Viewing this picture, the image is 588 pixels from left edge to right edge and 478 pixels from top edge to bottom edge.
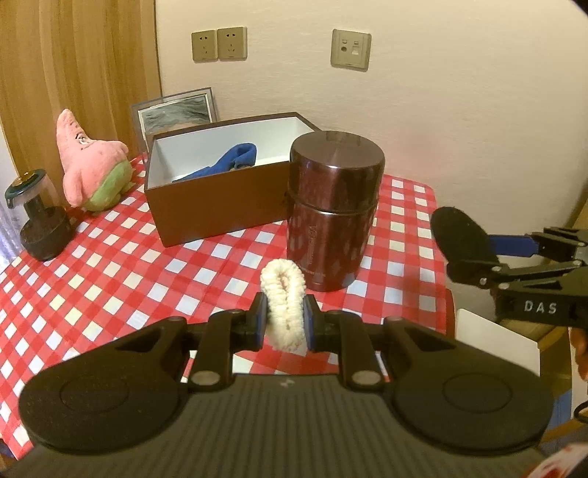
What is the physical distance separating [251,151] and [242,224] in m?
0.17

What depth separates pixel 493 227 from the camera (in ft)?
1.95

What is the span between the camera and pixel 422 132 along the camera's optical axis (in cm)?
54.3

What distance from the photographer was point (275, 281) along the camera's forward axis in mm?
158

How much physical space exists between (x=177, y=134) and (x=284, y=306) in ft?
1.76

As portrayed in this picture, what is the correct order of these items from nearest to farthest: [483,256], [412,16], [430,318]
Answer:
[483,256] → [430,318] → [412,16]

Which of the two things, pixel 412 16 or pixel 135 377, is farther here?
pixel 412 16

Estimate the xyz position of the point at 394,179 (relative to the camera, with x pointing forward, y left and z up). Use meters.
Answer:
(0.616, -0.260, 0.130)

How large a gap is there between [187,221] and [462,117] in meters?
0.61

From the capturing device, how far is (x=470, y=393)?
46 mm

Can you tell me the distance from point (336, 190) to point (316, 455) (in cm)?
25.1

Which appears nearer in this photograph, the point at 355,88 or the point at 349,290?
the point at 349,290

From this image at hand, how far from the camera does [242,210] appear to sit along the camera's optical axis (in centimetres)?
44.6

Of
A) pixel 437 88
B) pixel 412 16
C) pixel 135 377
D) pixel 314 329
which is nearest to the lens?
pixel 135 377

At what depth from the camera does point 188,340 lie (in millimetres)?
90

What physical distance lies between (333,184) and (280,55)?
1.554 feet

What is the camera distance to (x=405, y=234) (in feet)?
1.54

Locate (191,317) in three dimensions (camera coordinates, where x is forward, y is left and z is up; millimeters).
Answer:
(342, 128, -113)

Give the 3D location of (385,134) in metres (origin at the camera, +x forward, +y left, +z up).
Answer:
(0.584, -0.233, 0.234)

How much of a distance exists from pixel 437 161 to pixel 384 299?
1.316 feet

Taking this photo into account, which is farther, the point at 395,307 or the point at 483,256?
the point at 395,307

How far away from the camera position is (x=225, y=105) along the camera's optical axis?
686mm

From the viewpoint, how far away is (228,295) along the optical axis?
0.37 m
